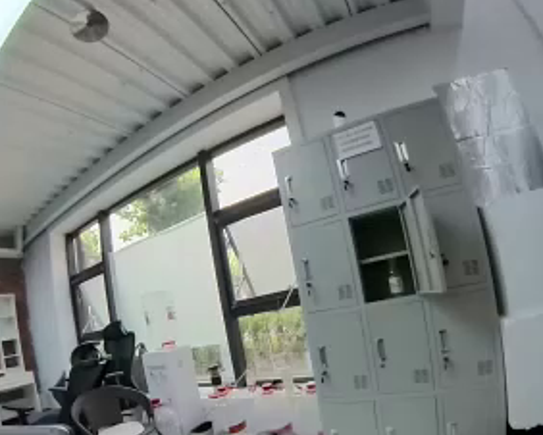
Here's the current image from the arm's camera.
nearer the camera, the point at x=93, y=179 or the point at x=438, y=364: the point at x=438, y=364
viewer distance to the point at x=468, y=351: 3.3 ft
deeper object, the point at x=214, y=318 vs the point at x=158, y=226: the point at x=158, y=226
d_depth(the point at x=235, y=110, the point at x=511, y=434): 5.2 ft
